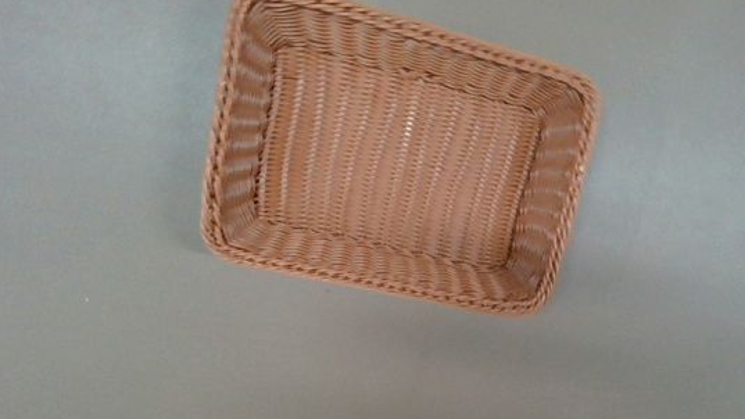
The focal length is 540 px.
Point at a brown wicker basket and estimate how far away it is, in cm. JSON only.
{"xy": [396, 156], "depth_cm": 54.7}
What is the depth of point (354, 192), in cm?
54.8
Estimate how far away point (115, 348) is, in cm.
54.9
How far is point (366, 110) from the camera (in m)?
0.53
